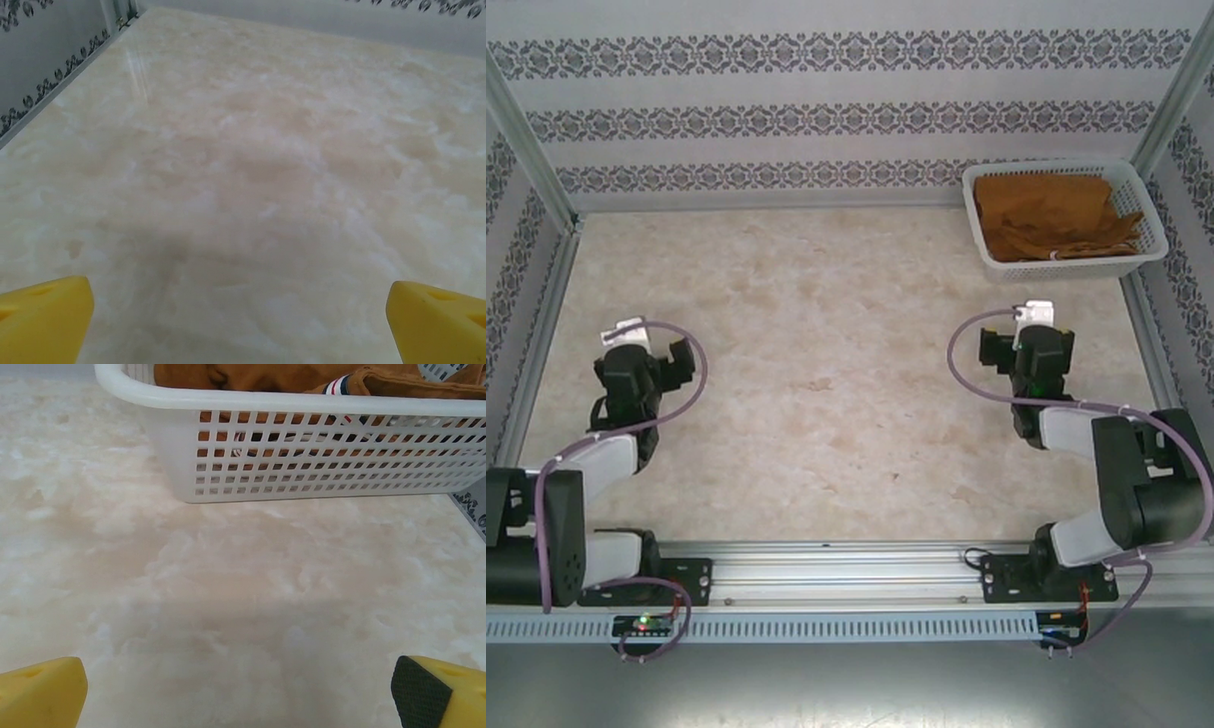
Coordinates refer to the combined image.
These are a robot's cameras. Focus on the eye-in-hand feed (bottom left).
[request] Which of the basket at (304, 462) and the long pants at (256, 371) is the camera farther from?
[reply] The long pants
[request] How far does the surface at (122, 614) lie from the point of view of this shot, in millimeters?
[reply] 187 mm
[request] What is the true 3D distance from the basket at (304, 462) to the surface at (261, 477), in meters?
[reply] 0.034 m
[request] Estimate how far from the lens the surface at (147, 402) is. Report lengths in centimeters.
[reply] 15.0 cm
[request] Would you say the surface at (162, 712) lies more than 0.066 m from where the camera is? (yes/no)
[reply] Yes
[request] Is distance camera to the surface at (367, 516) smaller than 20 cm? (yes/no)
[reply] No
